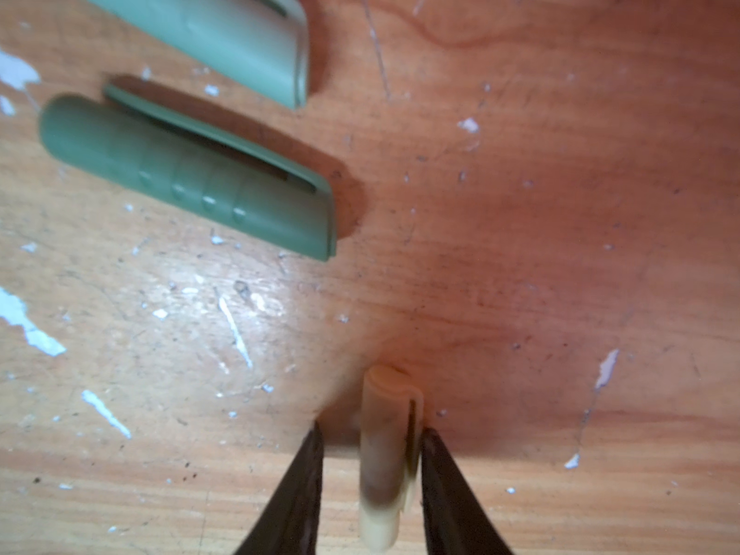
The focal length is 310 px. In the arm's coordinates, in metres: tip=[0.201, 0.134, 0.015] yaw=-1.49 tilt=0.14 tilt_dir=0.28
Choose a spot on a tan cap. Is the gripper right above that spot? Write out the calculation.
Tan cap: at (385, 457)
Going straight down, the gripper lands at: (368, 446)
Gap right in the image ≈ 0.005 m
Gap up in the image ≈ 0.004 m
Image right, in the arm's axes = (cos(yaw), sin(yaw)) = (cos(-1.49), sin(-1.49)) = (0.081, -0.997)
Image up, in the arm's axes = (-sin(yaw), cos(yaw)) = (0.997, 0.081)
Move = gap right × image right + gap up × image up = 0.005 × (0.081, -0.997) + 0.004 × (0.997, 0.081) = (0.004, -0.005) m
Target = tip + move = (0.201, 0.134) + (0.004, -0.005) = (0.205, 0.129) m
Distance to move = √(0.004² + (-0.005)²) = 0.006 m
Lined up (within 0.02 m)? 0.006 < 0.02, so yes
